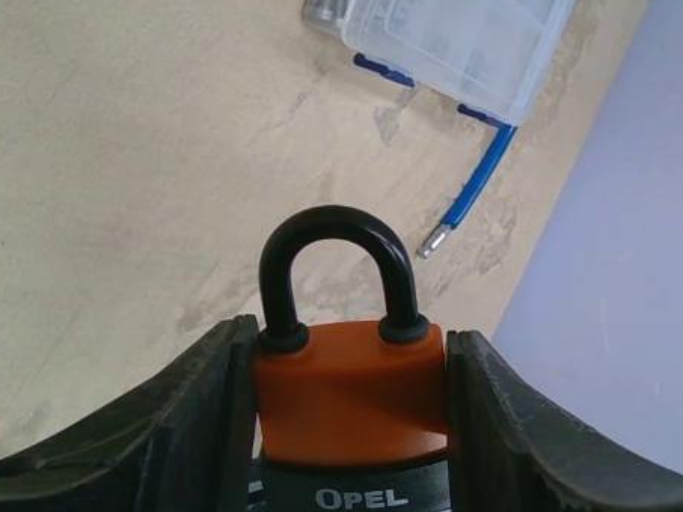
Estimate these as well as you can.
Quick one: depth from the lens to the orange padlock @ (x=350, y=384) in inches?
about 5.3 inches
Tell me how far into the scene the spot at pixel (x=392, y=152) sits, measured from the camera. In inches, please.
about 16.7 inches
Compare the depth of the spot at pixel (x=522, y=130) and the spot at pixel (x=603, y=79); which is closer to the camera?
the spot at pixel (x=522, y=130)
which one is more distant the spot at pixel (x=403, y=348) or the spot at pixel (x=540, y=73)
the spot at pixel (x=540, y=73)
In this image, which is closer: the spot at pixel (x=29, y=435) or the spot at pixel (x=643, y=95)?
the spot at pixel (x=29, y=435)
